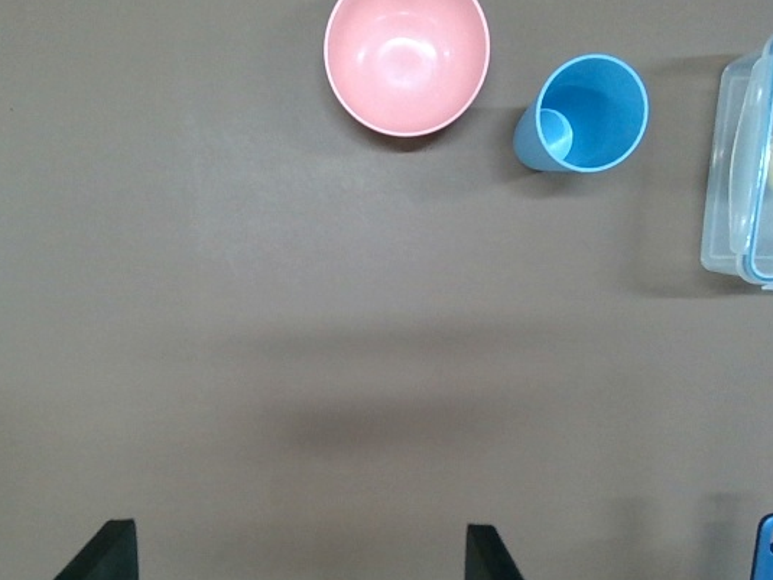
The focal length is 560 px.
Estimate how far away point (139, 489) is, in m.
0.567
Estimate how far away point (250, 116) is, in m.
0.510
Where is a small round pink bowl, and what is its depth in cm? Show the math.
Position in the image: (405, 44)
Opposite edges: (325, 60), (489, 60)
Size in the image = 489 − 325 = 164 px
Real size ≈ 13.4 cm
Distance = focal length × real size / size in the image = 560 × 13.4 / 164 = 45.8 cm
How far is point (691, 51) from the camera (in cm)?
49.8
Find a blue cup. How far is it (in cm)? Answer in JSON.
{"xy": [585, 123], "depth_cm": 48.0}
